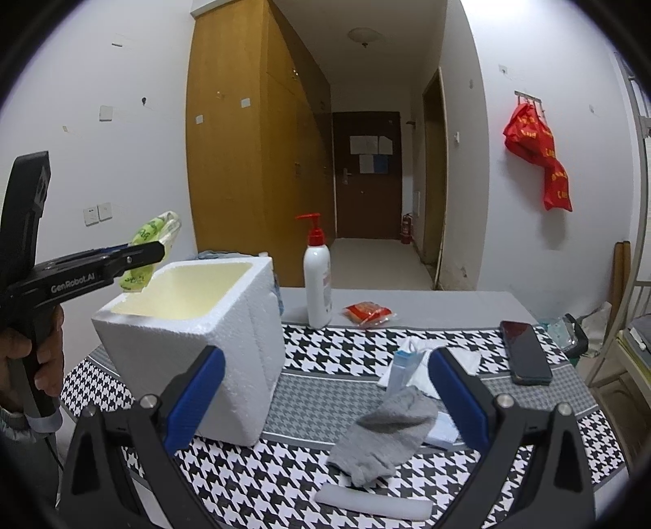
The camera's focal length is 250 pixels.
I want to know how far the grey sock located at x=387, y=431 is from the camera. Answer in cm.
22.8 centimetres
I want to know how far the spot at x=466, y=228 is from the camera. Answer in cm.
143.0 centimetres
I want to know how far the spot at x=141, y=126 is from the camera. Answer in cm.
92.2 centimetres
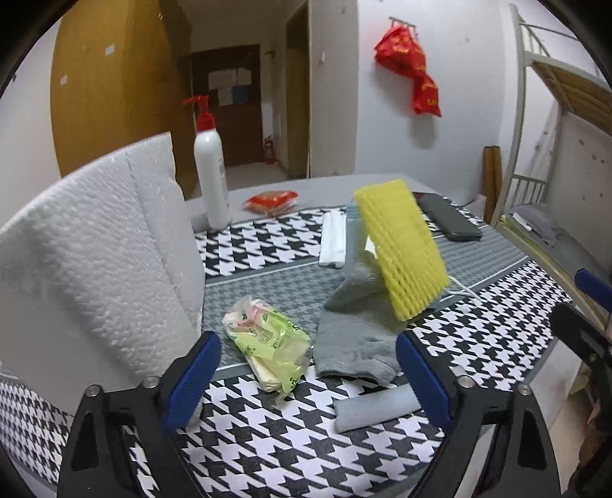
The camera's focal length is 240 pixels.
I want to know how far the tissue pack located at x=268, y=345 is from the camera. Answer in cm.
15.4 centimetres
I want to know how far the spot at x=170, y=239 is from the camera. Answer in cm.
15.0 centimetres
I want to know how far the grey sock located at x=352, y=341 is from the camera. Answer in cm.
18.0 centimetres
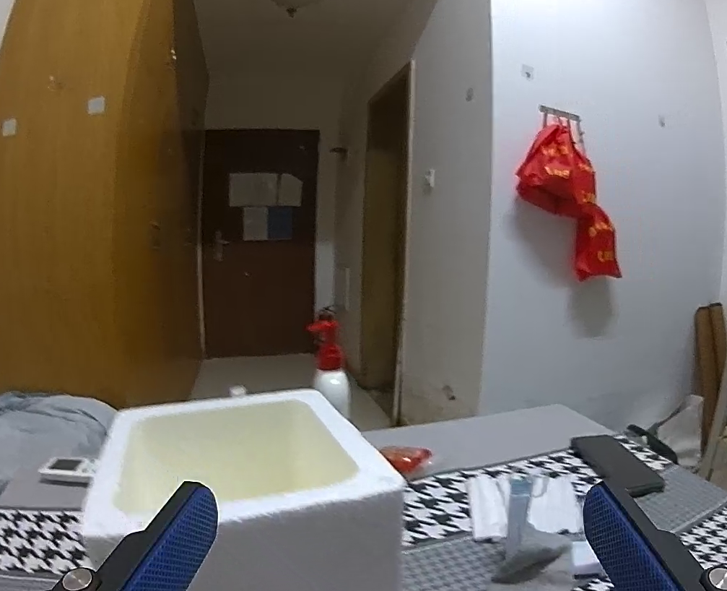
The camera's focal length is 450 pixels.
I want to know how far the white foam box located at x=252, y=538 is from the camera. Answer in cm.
18.6 centimetres
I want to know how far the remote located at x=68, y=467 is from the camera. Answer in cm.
46.5 centimetres
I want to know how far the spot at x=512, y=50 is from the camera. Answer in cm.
143.1 centimetres
